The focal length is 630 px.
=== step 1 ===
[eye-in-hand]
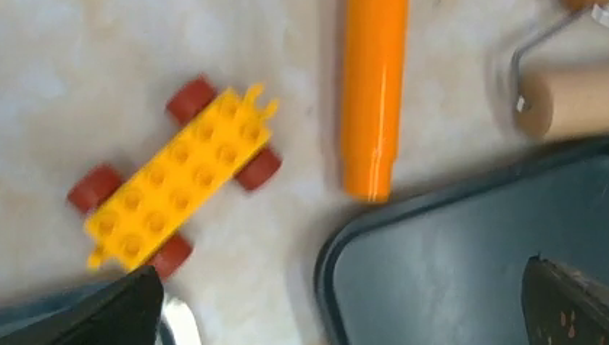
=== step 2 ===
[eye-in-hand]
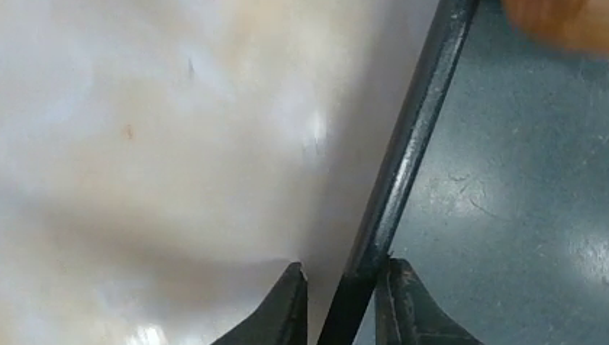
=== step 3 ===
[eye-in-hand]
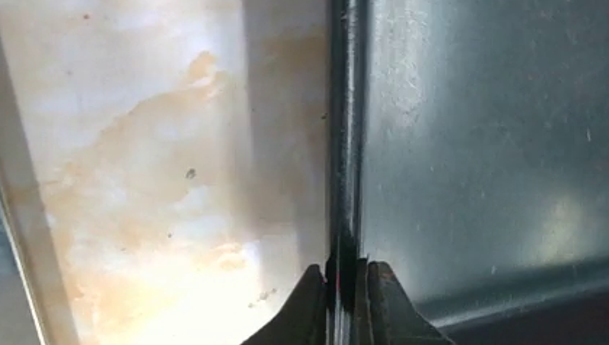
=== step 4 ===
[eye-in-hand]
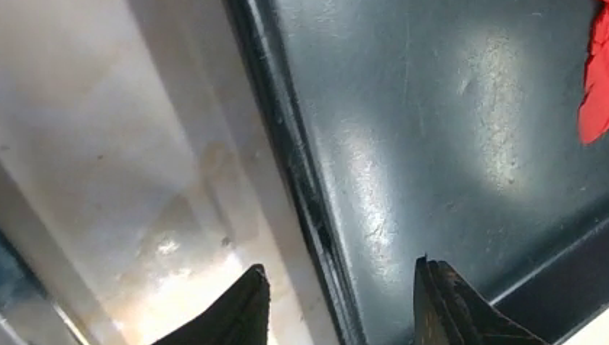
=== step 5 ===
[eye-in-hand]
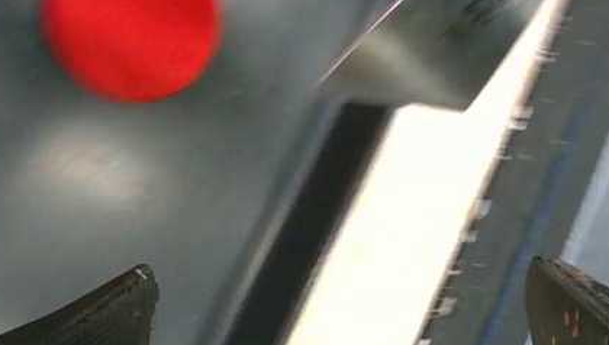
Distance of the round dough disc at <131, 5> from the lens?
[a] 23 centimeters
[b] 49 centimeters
[a] 23 centimeters
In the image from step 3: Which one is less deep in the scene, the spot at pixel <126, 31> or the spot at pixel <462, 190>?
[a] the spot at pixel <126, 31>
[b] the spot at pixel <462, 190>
[a] the spot at pixel <126, 31>
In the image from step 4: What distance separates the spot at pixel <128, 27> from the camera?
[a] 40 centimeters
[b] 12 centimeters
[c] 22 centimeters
[b] 12 centimeters
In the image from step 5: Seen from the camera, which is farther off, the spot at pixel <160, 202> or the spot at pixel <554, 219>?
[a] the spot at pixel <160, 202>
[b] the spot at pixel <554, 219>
[b] the spot at pixel <554, 219>
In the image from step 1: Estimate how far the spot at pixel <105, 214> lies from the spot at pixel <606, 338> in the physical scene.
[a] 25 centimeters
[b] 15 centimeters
[a] 25 centimeters
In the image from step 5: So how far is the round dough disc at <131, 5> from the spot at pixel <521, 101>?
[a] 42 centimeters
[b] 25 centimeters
[b] 25 centimeters
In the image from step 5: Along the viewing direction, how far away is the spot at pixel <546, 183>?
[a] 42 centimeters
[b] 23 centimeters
[a] 42 centimeters
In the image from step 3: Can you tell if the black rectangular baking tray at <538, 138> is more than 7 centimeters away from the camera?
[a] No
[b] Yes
[b] Yes
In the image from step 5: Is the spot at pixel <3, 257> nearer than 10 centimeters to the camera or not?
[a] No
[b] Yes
[a] No
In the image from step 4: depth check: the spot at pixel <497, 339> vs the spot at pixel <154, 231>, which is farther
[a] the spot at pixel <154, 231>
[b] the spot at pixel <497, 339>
[a] the spot at pixel <154, 231>
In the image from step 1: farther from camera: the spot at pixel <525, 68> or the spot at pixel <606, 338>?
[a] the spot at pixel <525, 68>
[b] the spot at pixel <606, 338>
[a] the spot at pixel <525, 68>
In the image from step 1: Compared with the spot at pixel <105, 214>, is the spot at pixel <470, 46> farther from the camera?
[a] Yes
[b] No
[a] Yes
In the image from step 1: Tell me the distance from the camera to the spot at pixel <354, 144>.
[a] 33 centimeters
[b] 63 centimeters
[a] 33 centimeters
